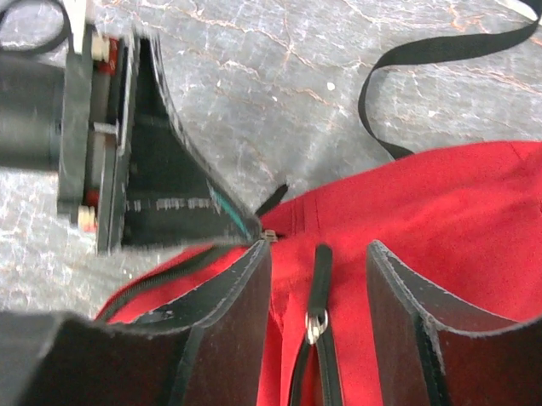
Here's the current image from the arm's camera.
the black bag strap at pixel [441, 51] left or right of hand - right
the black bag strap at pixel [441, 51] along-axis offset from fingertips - 24.1 centimeters
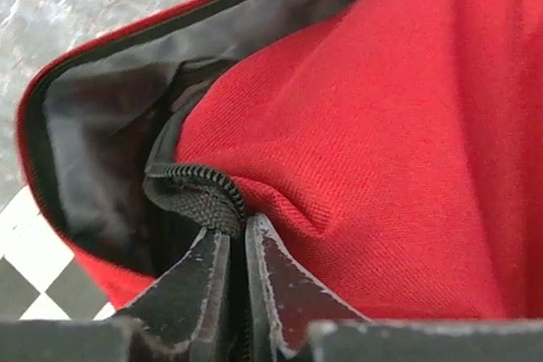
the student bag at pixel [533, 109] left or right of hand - right
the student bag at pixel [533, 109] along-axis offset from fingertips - 6.6 centimeters
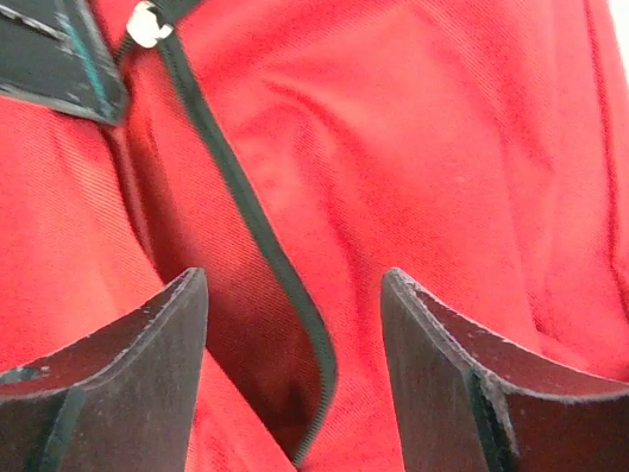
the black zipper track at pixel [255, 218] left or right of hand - left
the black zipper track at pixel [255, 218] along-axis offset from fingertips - 4.7 centimeters
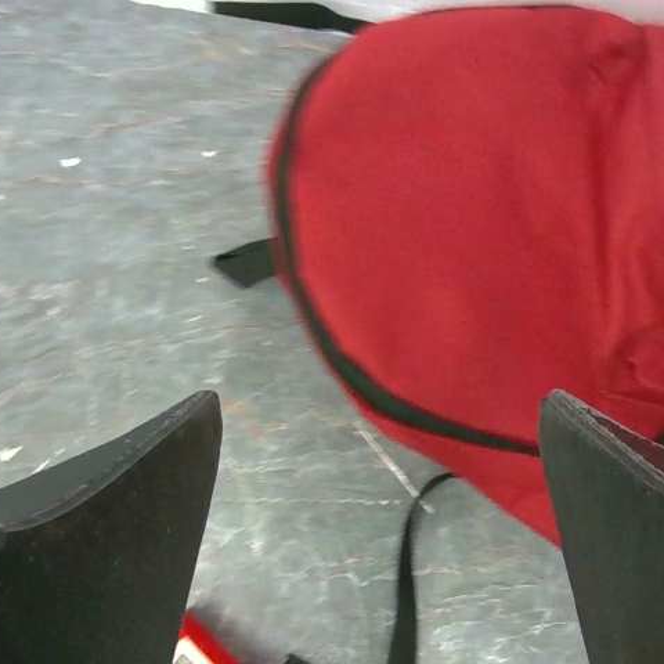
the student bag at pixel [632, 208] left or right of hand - right
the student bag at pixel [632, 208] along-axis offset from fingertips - 18.5 centimeters
